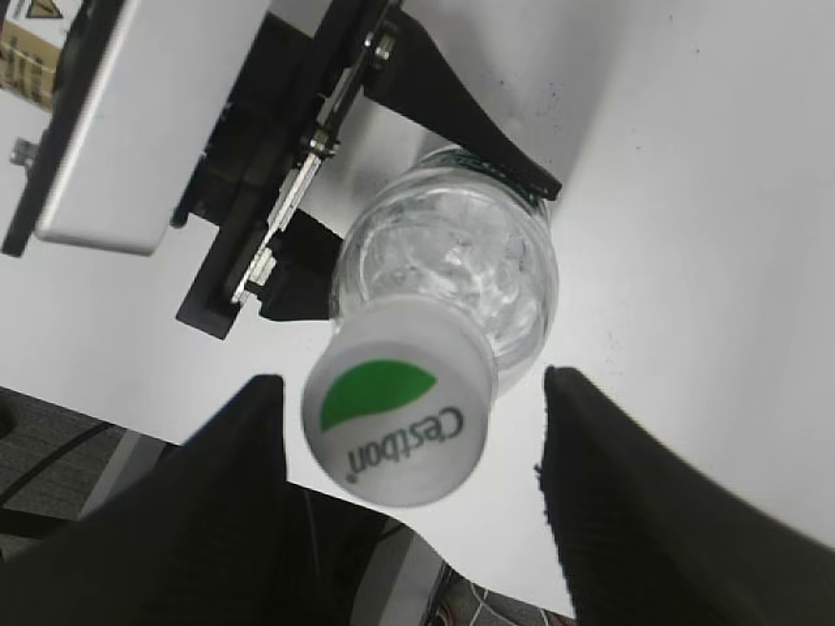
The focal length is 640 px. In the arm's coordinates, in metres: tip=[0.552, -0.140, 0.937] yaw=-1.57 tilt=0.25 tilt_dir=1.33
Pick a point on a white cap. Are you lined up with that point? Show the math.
White cap: pixel (398, 398)
Spot straight below the gripper: (414, 422)
Offset right in the image: about 0.002 m
Offset up in the image: about 0.017 m
Image right, in the arm's axes = (cos(yaw), sin(yaw)) = (cos(-1.57), sin(-1.57)) = (0.001, -1.000)
Image up, in the arm's axes = (-sin(yaw), cos(yaw)) = (1.000, 0.001)
Move = offset right * image right + offset up * image up = 0.002 * (0.001, -1.000) + 0.017 * (1.000, 0.001) = (0.017, -0.002) m
Target = tip + move = (0.552, -0.140) + (0.017, -0.002) = (0.569, -0.142) m
Length of the move = sqrt(0.017^2 + (-0.002)^2) = 0.017 m
Lined up (within 0.02 m)? 0.017 < 0.02, so yes
